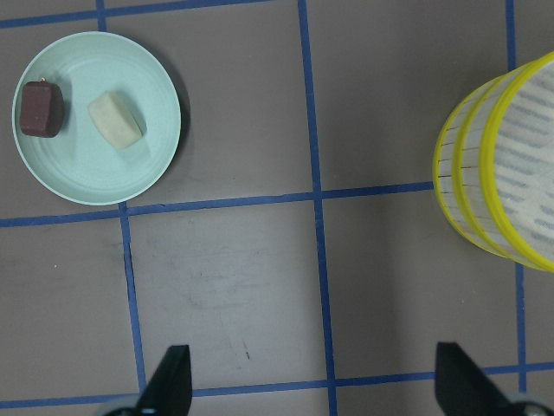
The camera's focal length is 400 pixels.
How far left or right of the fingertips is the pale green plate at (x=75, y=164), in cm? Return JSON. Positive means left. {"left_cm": 26}
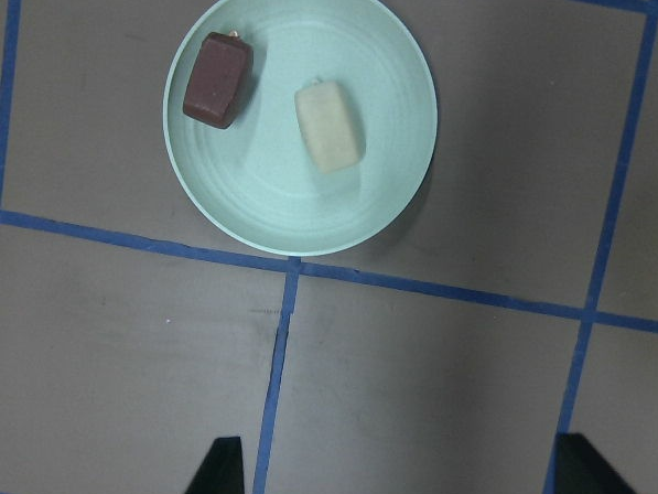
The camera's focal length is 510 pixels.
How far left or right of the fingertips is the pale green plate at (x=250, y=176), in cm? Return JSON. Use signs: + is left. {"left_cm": 9}
